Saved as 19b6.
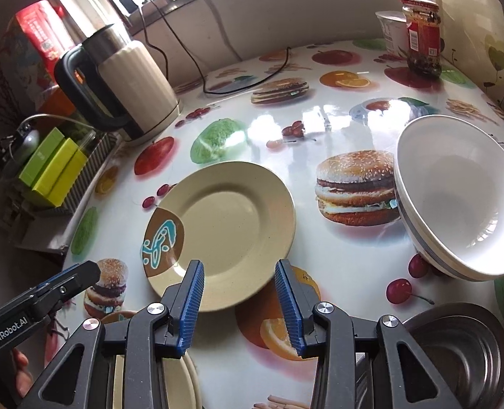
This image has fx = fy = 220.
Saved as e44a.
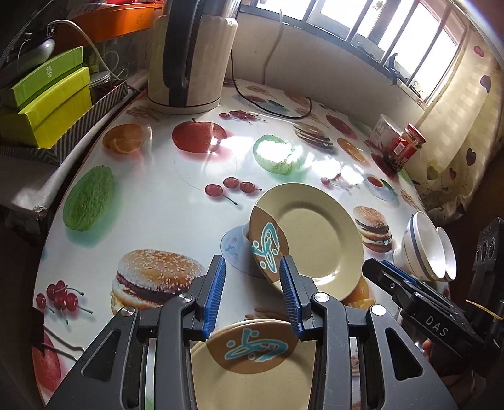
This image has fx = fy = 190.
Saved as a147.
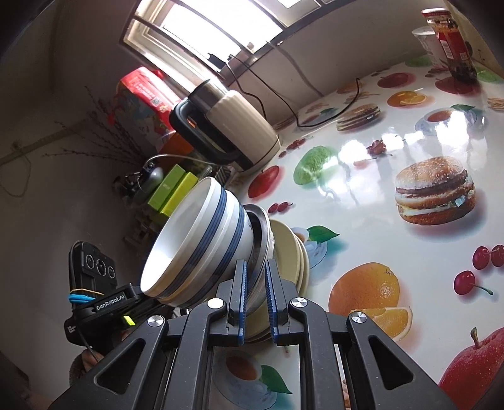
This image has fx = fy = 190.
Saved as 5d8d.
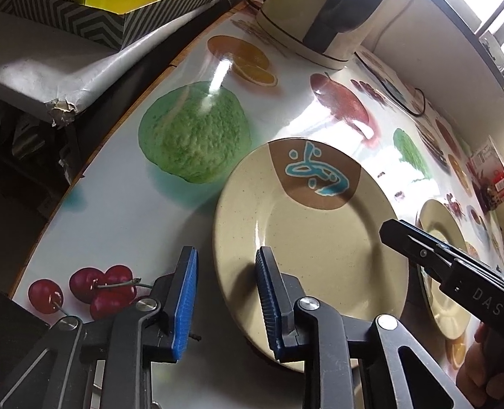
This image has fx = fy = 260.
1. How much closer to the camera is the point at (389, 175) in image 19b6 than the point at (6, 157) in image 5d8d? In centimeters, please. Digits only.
13.8
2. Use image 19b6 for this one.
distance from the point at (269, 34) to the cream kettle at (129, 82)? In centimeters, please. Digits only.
34.3
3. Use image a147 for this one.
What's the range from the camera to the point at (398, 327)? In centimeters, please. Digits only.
9.3
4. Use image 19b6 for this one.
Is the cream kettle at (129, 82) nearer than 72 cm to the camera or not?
yes
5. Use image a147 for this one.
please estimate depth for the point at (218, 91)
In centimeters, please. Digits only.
36.0
